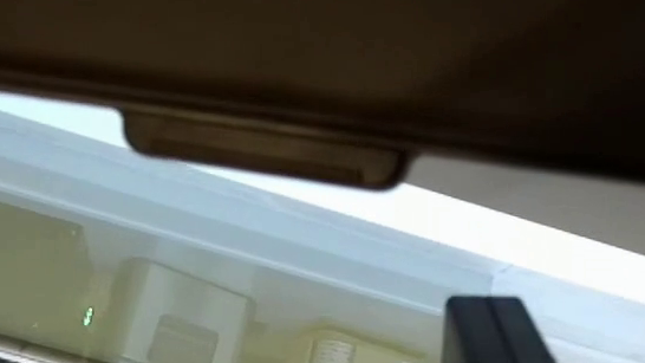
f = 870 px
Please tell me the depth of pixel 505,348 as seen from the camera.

Depth: 5.6 inches.

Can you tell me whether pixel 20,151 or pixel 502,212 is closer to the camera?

Pretty sure it's pixel 502,212.

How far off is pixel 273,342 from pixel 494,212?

Approximately 33.8 inches.

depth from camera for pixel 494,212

Looks like 26.8 inches.

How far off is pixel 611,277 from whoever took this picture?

Its depth is about 29.7 inches.

